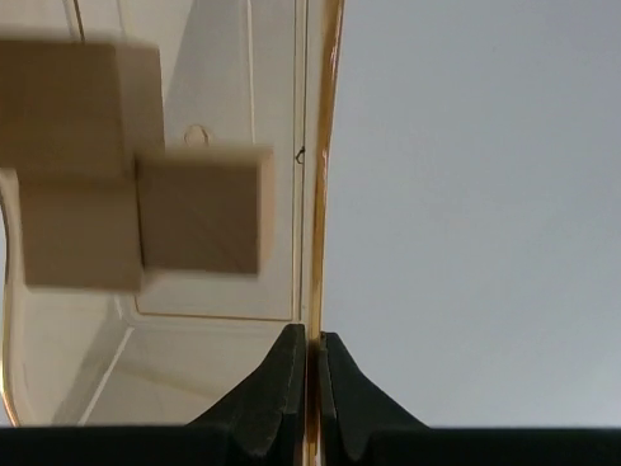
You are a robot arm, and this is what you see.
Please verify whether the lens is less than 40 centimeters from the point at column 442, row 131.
No
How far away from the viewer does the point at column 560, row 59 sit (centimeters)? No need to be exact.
52 centimeters
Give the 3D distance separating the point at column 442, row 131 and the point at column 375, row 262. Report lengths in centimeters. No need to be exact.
18 centimeters
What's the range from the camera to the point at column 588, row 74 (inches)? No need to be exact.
21 inches
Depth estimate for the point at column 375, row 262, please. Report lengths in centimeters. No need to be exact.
64 centimeters
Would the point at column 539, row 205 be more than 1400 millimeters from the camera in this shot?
No
